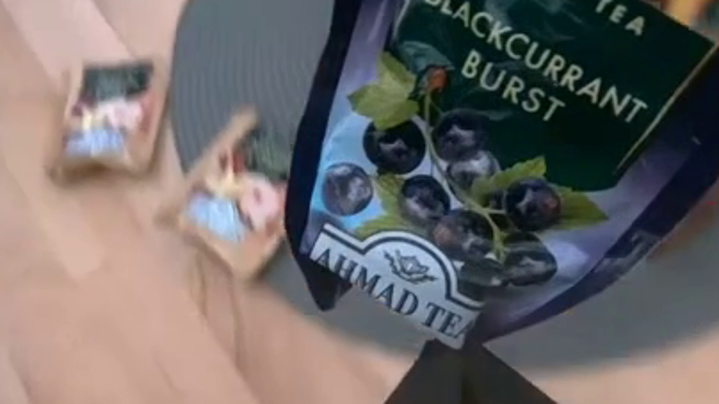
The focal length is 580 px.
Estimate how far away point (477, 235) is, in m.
0.103
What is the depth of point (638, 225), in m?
0.096
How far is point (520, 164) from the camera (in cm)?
9.7
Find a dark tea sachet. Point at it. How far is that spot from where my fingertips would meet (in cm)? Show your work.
Where the fingertips would meet: at (454, 367), depth ≈ 10.9 cm
Dark tea sachet: at (529, 121), depth ≈ 9.4 cm
Forward = object depth - fingertip depth = 9.4 - 10.9 = -1.5 cm
Right of the fingertips ≈ 1.1 cm
Down from the fingertips ≈ -4.3 cm
Straight-line distance = √(forward² + right² + down²) = √((-1.5)² + 1.1² + (-4.3)²) = 4.7 cm
